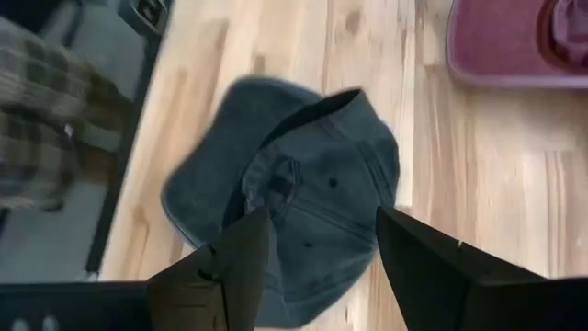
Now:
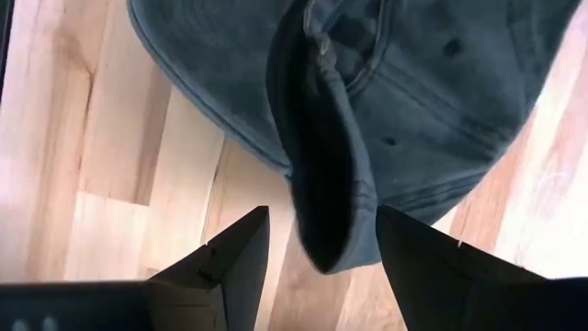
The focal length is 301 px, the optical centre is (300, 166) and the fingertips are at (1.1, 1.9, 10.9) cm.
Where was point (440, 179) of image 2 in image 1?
[340, 266]
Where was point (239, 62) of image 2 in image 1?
[210, 211]
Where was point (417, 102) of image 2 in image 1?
[321, 218]
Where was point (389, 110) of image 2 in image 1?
[304, 226]
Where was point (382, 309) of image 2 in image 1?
out of view
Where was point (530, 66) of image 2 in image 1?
[382, 185]
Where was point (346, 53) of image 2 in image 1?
[276, 196]
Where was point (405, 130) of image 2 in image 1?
[317, 236]
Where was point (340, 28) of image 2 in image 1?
[272, 183]
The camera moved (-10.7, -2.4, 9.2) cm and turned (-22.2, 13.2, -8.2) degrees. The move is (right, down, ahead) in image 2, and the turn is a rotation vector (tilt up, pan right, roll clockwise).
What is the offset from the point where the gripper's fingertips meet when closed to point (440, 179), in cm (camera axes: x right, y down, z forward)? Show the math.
Same point in image 1: (340, 266)
Lens distortion: small
With the camera's turn undone = (340, 266) rotated by (22.2, -13.2, 8.2) degrees = (264, 145)
Shift in x = 264 - 440 = -176 px
Pixels from centre = 264 - 300 = -36 px
Depth = (focal length * move right - pixels from centre * move ahead) / shift = (301 * (-10.7) - (-36) * 9.2) / (-176) = (-3220.7 - (-331.2)) / (-176) = -2889.5 / (-176) = 16.4 cm
Right of the camera = (x - centre x) * depth / focal length = (440 - 300) * 16.4 / 301 = 7.6 cm
Down from the camera = (y - centre y) * depth / focal length = (179 - 166) * 16.4 / 301 = 0.7 cm
From the fingertips = (right, down, depth) - fingertips = (7.6, 0.7, 16.4) - (1.1, 1.9, 10.9) = (6.5, -1.2, 5.5) cm
Is that point where the fingertips would close? no
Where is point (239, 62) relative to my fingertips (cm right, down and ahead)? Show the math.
Same point in image 1: (210, 211)
Lens distortion: small
With the camera's turn undone = (210, 211) rotated by (22.2, -13.2, 8.2) degrees = (125, 70)
Shift in x = 125 - 239 = -114 px
Pixels from centre = 125 - 300 = -175 px
Depth = (focal length * move right - pixels from centre * move ahead) / shift = (301 * (-10.7) - (-175) * 9.2) / (-114) = (-3220.7 - (-1610)) / (-114) = -1610.7 / (-114) = 14.1 cm
Right of the camera = (x - centre x) * depth / focal length = (239 - 300) * 14.1 / 301 = -2.9 cm
Down from the camera = (y - centre y) * depth / focal length = (62 - 166) * 14.1 / 301 = -4.9 cm
From the fingertips = (right, down, depth) - fingertips = (-2.9, -4.9, 14.1) - (1.1, 1.9, 10.9) = (-4.0, -6.8, 3.2) cm
Is that point where the fingertips would close? no
